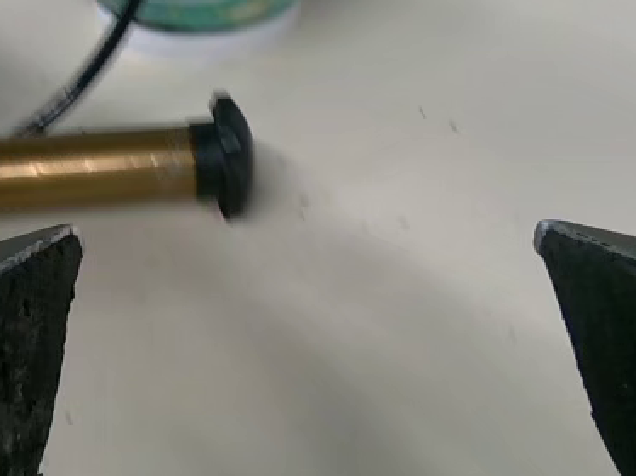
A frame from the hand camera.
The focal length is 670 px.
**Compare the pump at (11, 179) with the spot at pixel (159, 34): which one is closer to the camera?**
Between the pump at (11, 179) and the spot at pixel (159, 34), the one more in the foreground is the pump at (11, 179).

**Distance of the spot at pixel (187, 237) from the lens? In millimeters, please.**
In this image, the depth of the spot at pixel (187, 237) is roughly 246 mm.

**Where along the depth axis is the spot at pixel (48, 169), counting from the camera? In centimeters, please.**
The camera sees the spot at pixel (48, 169) at a depth of 22.8 cm.

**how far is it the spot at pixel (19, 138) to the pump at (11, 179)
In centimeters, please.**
The Euclidean distance from the spot at pixel (19, 138) to the pump at (11, 179) measures 1.8 cm.

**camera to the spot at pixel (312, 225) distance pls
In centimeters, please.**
The estimated depth of the spot at pixel (312, 225) from the camera is 25.2 cm.

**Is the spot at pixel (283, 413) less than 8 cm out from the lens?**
no

